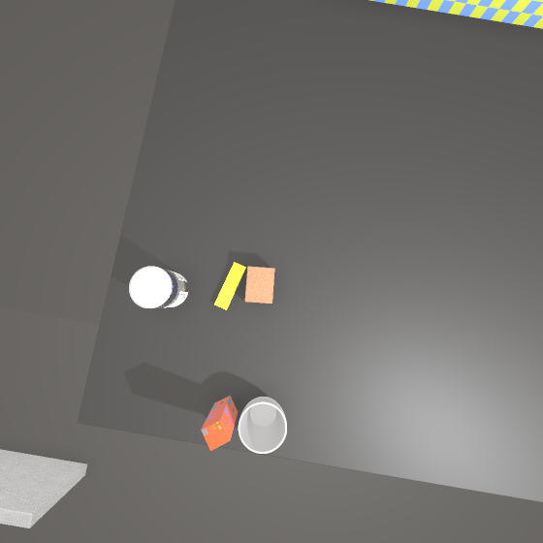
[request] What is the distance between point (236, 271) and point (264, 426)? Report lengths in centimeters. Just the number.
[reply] 31.7
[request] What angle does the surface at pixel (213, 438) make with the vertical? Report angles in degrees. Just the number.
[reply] 90
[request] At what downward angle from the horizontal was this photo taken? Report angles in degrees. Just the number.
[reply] 84
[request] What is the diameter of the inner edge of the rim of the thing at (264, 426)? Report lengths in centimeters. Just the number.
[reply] 8.1
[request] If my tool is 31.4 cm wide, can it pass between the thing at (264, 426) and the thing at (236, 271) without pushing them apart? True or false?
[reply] False
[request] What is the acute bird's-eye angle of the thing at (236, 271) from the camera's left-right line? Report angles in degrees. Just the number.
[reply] 66
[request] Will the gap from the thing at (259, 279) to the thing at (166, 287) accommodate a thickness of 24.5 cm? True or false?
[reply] False
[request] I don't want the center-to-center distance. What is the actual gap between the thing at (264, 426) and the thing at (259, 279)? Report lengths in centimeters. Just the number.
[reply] 17.8
